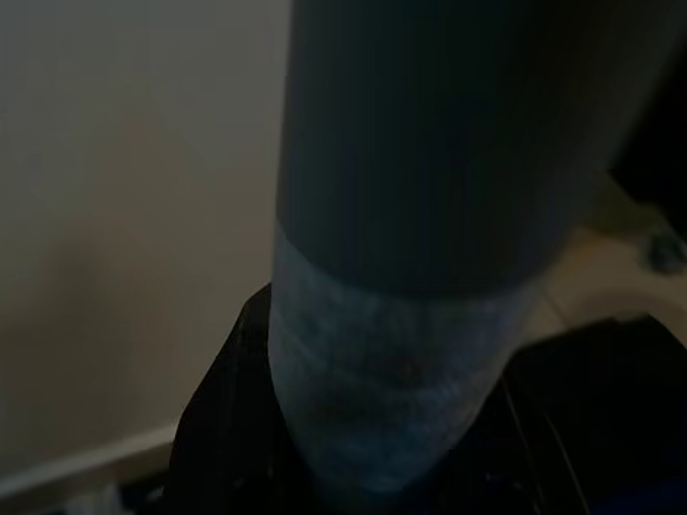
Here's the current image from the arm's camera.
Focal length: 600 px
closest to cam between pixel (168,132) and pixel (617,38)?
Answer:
pixel (617,38)
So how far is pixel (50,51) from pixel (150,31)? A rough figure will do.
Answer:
about 5cm
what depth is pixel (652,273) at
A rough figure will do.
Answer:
about 87cm
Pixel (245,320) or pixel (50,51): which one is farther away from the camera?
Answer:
pixel (50,51)
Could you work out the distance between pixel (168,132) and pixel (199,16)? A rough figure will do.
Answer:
about 8cm
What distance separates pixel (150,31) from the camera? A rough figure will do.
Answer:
about 31cm
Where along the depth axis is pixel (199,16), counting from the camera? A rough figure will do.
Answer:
about 31cm
